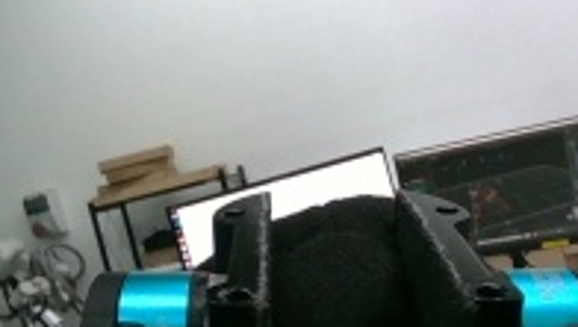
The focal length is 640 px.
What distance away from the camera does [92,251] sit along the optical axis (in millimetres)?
3263

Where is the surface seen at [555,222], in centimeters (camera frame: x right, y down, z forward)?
(69.7, 15.7, 169.2)

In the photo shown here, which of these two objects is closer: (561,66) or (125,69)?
(561,66)

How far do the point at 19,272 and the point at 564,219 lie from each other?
2.54 metres

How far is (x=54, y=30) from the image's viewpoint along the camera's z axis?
329.5 centimetres

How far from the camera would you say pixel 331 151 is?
116.98 inches

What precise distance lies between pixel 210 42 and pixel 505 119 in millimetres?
1386

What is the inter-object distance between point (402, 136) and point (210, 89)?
3.056ft

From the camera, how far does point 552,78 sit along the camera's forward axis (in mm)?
2761

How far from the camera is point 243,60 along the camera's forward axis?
306.6 centimetres

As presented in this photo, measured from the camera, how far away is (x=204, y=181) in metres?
2.92

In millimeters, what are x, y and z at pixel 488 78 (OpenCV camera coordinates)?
(849, -360, 2818)

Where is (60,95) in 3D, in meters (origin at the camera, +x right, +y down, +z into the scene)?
(-1.173, -0.344, 3.291)

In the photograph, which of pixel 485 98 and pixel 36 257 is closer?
pixel 485 98

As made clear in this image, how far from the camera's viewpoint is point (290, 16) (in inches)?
118.63

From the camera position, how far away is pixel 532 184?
1709mm

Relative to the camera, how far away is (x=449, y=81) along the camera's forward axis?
285.5 cm

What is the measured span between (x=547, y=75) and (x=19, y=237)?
270.4 centimetres

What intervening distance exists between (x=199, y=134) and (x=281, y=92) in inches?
17.73

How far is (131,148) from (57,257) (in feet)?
2.32
